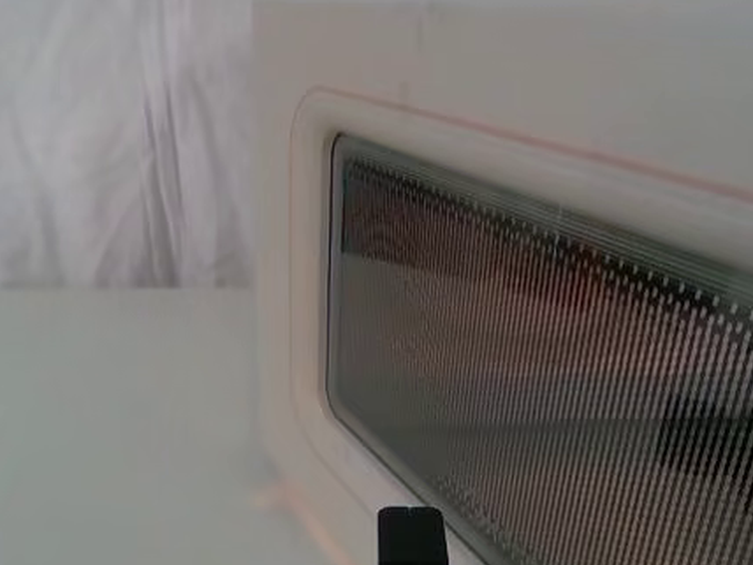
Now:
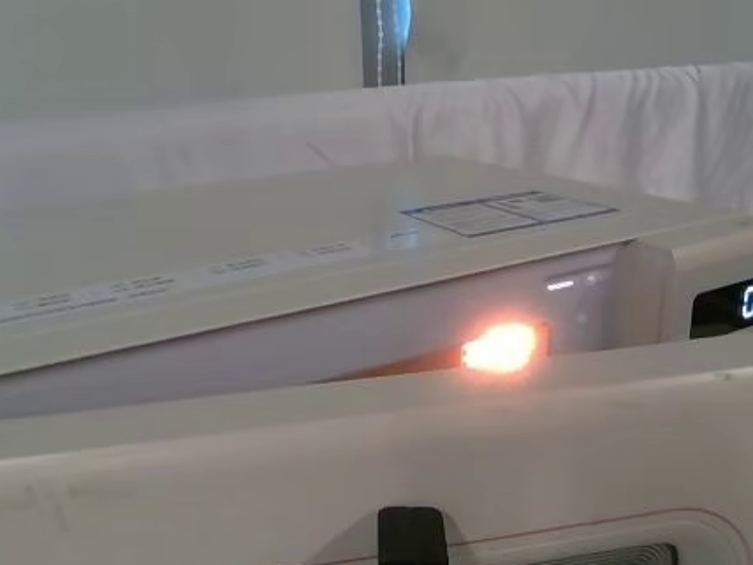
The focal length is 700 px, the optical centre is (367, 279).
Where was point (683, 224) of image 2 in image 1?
out of view
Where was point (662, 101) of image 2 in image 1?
out of view
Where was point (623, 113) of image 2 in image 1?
out of view
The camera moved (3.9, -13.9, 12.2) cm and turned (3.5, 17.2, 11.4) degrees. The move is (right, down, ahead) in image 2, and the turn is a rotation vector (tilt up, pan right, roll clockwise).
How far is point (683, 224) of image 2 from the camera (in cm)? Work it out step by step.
Same point in image 1: out of view, so can't triangulate
Depth by eye ≈ 32.1 cm
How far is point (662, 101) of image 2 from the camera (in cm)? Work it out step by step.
Same point in image 1: out of view, so can't triangulate
Depth by eye ≈ 74.3 cm
